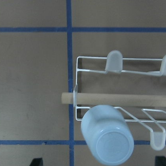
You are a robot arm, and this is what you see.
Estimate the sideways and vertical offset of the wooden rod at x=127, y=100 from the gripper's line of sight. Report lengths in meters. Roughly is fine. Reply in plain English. 0.04 m to the right and 0.04 m up to line up with the wooden rod at x=127, y=100.
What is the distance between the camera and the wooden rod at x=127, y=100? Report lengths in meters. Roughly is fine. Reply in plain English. About 0.22 m.
